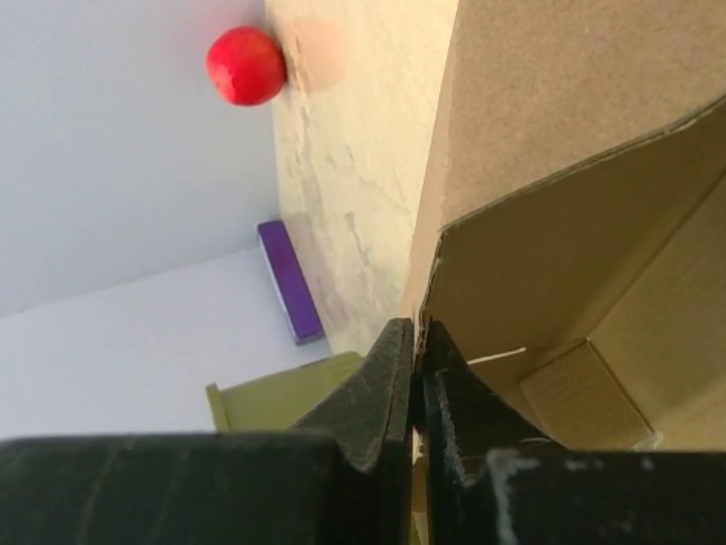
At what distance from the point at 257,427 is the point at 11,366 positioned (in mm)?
561

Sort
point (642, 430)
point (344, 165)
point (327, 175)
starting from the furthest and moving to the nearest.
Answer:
point (327, 175), point (344, 165), point (642, 430)

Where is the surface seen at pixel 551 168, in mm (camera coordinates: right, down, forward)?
(27, -15, 84)

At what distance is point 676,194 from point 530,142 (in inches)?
4.11

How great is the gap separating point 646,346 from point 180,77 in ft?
1.942

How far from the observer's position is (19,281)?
2.777 ft

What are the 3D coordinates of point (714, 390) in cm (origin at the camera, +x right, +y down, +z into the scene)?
(12.0, 4.1, 19.5)

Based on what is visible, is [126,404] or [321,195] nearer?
[321,195]

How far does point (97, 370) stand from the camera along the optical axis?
881 mm

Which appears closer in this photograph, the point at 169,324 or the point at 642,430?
the point at 642,430

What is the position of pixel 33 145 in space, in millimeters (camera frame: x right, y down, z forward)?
(-348, -135, 670)

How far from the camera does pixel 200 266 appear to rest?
38.31 inches

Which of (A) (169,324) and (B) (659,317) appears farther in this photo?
(A) (169,324)

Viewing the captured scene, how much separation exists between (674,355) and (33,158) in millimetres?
686

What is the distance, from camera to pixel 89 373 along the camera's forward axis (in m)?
0.878

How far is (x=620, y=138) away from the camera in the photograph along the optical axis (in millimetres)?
77

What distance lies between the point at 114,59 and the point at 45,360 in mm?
463

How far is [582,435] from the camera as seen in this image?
0.767 feet

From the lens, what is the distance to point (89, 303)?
0.928 metres

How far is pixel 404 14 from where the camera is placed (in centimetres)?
33.4

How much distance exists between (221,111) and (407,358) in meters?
0.673

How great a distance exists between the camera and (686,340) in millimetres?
201

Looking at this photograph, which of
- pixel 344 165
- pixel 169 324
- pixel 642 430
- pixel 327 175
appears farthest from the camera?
pixel 169 324
